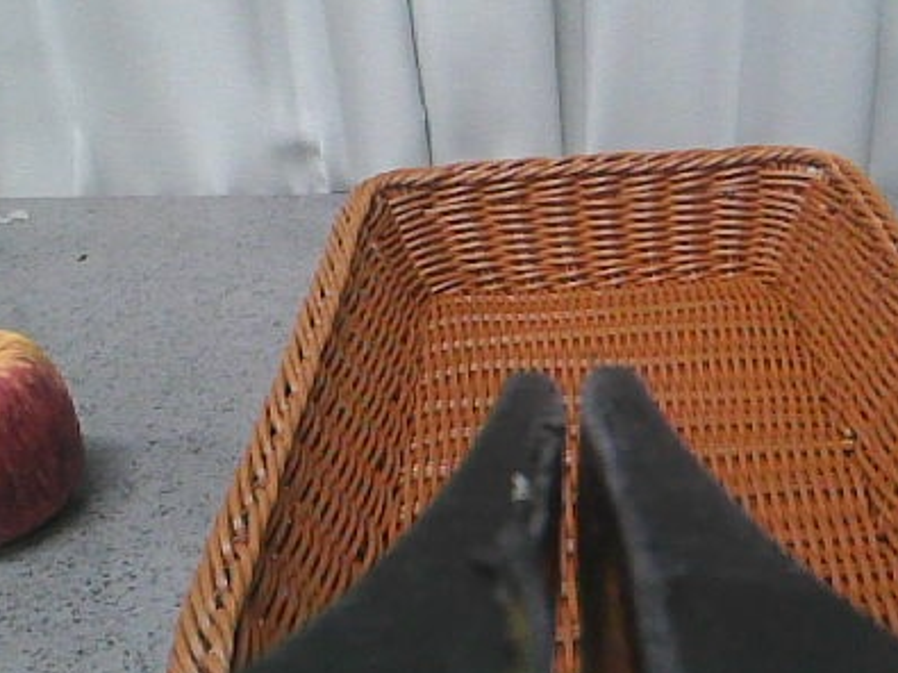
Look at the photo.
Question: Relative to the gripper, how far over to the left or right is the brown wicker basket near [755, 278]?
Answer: Just about 9.9 cm right.

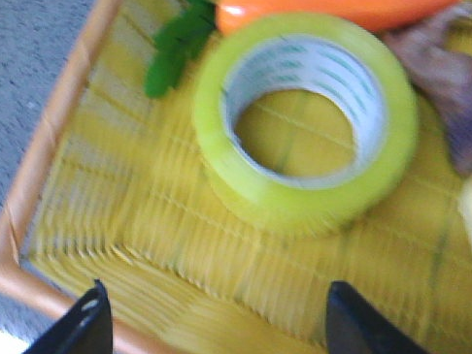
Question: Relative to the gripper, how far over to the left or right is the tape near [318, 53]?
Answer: Just about 5.9 cm right.

